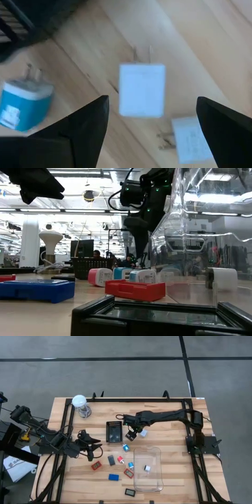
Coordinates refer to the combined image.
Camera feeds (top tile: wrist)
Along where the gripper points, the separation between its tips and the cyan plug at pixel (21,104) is twenty-six millimetres.
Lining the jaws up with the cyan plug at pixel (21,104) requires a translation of one hundred six millimetres left and seventeen millimetres down.
